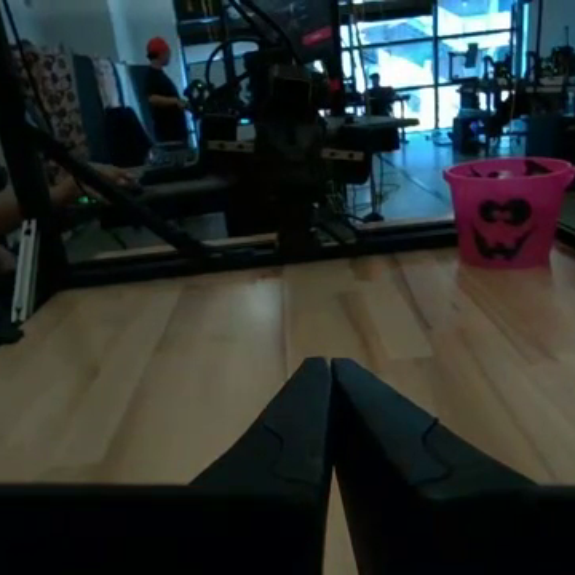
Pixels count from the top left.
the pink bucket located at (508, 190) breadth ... 4.7 inches
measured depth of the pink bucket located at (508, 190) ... 23.7 inches
